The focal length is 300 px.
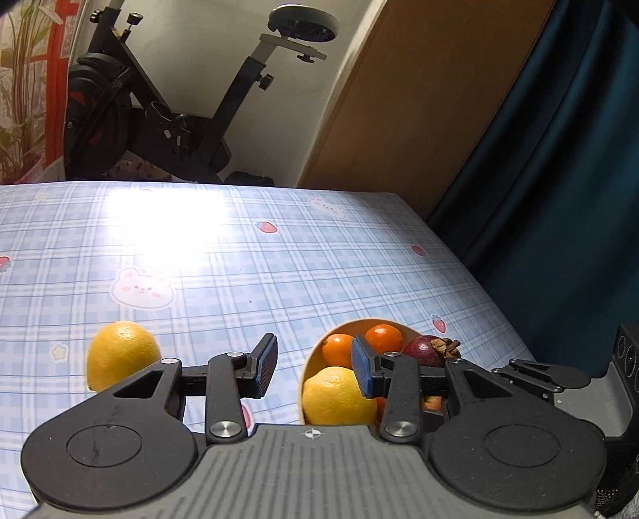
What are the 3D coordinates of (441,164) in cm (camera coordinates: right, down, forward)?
(28.0, -23.0, 59.1)

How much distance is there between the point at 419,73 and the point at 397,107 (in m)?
0.086

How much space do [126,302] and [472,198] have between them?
2.228 feet

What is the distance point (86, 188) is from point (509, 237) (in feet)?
2.451

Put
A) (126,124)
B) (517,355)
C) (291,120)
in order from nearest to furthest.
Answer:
(517,355)
(126,124)
(291,120)

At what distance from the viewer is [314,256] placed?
0.379 metres

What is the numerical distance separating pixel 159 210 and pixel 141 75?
0.737 m

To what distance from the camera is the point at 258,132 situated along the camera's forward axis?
1102 mm

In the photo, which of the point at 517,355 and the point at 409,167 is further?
the point at 409,167

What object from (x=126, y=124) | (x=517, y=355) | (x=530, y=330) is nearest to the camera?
(x=517, y=355)

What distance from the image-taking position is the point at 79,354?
0.178 meters

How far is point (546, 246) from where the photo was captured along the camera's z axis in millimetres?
432

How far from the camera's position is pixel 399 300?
381 millimetres

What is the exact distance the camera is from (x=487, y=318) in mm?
436

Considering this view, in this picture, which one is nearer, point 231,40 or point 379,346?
point 379,346

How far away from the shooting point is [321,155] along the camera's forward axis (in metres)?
0.590

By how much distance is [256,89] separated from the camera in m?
0.980

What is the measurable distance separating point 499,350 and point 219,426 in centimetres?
45.9

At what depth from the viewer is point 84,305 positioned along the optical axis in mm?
208

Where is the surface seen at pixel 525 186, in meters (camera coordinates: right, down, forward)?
(0.428, -0.166, 0.478)

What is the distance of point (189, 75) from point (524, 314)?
132.7cm

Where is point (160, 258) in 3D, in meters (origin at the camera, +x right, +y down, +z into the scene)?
(-0.163, -0.009, 0.283)
